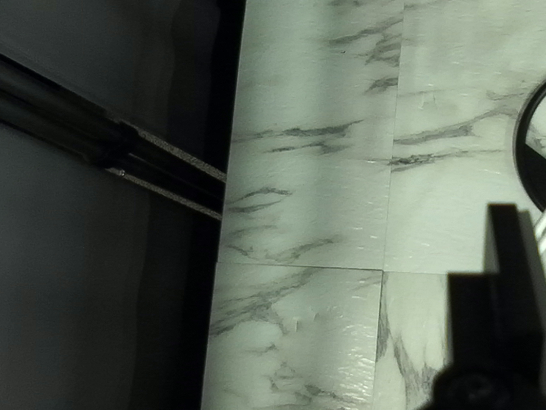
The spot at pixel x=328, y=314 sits 0.703 metres from the camera.
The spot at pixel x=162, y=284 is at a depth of 0.876 metres.
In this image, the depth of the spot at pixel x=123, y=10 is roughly 0.815 metres.
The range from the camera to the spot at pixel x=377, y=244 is 0.702 metres.
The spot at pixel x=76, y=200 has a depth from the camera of 0.763 metres.
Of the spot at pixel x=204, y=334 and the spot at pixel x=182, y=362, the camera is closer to the spot at pixel x=204, y=334.
